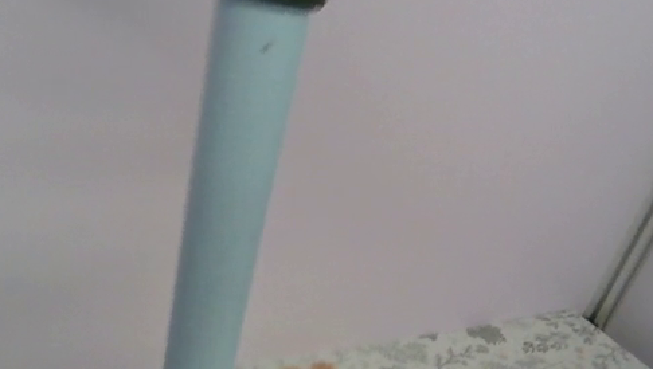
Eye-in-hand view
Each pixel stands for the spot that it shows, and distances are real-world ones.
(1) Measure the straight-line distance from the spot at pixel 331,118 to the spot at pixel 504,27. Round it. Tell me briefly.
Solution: Approximately 0.19 m.
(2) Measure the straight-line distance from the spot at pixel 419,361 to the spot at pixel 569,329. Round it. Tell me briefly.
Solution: Approximately 0.28 m.
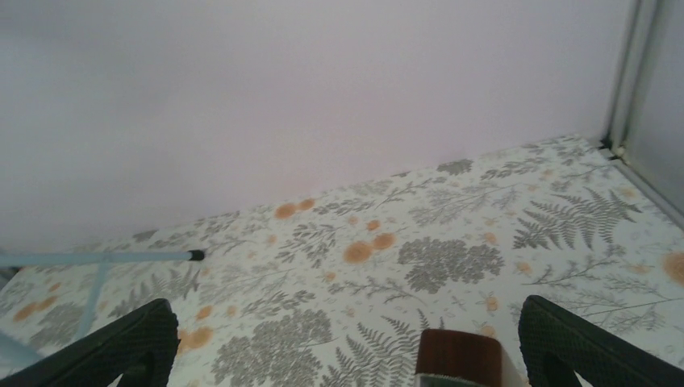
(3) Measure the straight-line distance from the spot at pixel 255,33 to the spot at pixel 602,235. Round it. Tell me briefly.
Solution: Approximately 0.50 m.
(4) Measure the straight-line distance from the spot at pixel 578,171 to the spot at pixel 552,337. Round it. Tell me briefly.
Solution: Approximately 0.51 m.
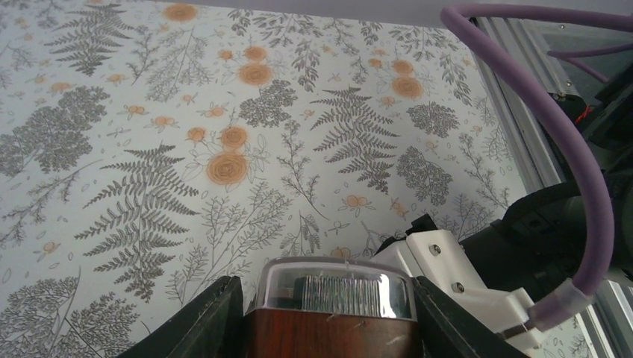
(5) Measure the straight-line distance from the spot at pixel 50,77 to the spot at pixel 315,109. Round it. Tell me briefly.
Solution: Approximately 0.31 m.
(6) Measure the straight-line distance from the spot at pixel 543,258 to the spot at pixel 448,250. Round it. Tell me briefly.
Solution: Approximately 0.05 m.
